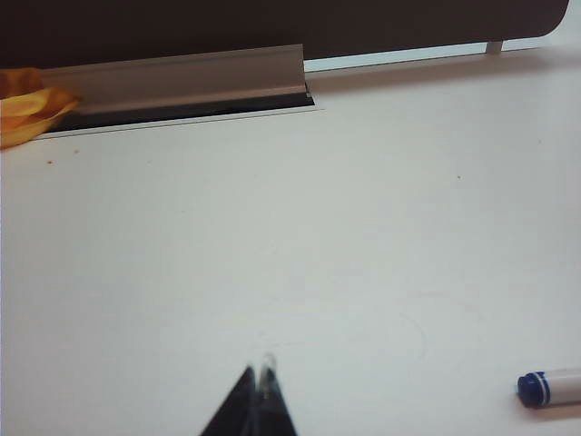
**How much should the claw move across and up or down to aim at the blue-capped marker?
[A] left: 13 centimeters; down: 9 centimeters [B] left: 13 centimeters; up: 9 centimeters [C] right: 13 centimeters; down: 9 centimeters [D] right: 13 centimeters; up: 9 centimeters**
[C] right: 13 centimeters; down: 9 centimeters

